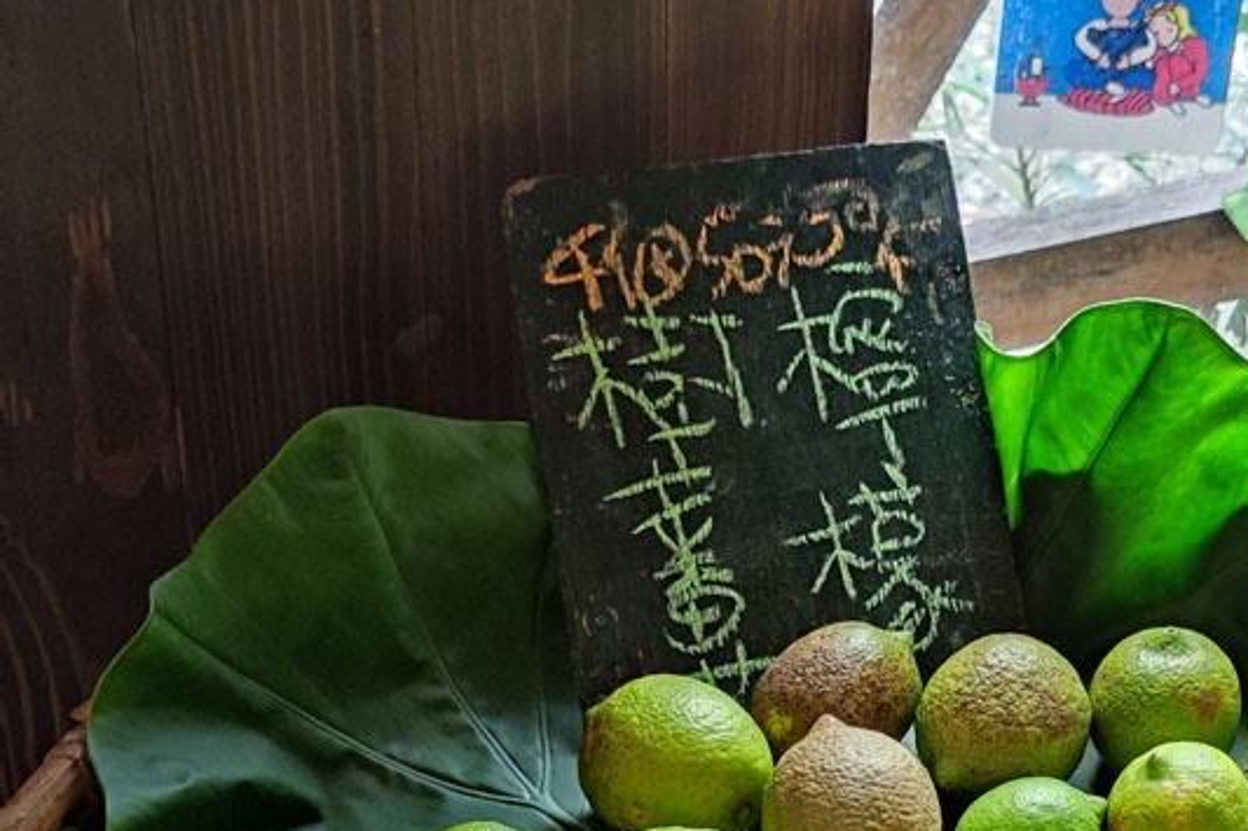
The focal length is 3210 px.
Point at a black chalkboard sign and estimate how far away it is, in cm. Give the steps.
Location: (759, 408)
Edge pixels: (689, 165), (820, 619)
Span in the image = sqrt((820 - 689)^2 + (619 - 165)^2) = 473 px
Physical span ≈ 13.7 cm
Depth = focal length * physical span / span in the image = 3210 * 13.7 / 473 = 93.0 cm
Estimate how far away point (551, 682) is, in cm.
93.1
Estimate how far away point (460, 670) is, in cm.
92.0
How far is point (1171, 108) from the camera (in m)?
1.237
